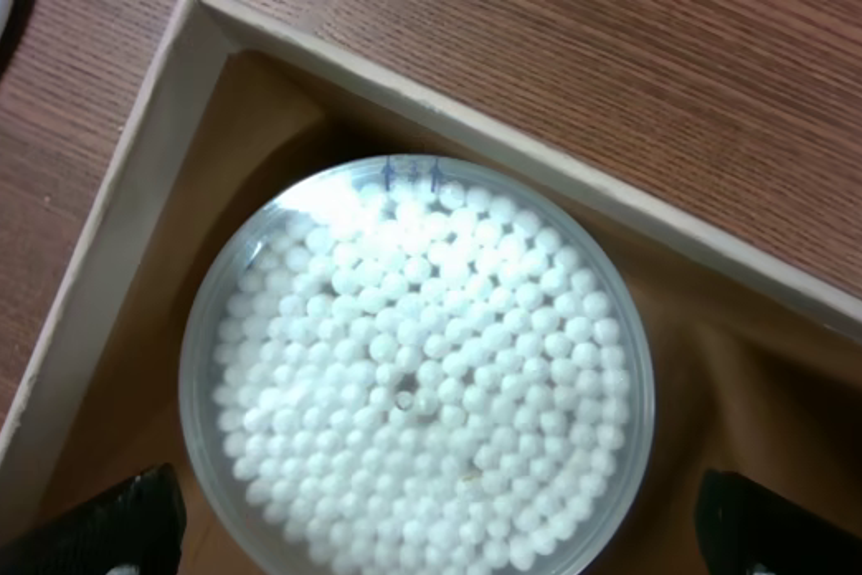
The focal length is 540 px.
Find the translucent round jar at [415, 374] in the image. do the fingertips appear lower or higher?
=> lower
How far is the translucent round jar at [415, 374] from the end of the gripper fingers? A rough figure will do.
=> 2cm
